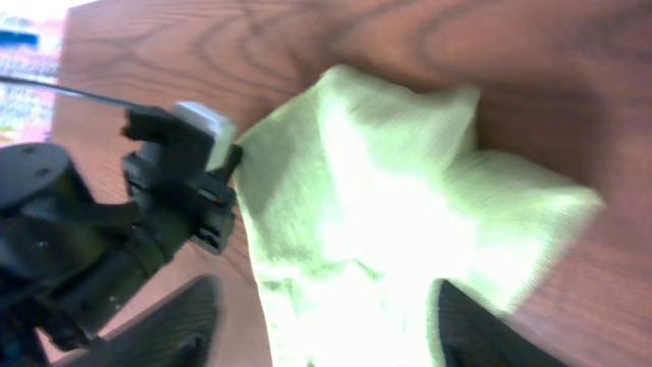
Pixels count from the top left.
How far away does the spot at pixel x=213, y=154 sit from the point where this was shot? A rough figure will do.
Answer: 25 cm
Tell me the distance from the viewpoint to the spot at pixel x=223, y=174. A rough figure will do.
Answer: 29 cm
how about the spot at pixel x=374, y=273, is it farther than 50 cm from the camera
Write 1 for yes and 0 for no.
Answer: 0
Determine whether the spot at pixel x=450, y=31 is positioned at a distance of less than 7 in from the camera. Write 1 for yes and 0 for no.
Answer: 0
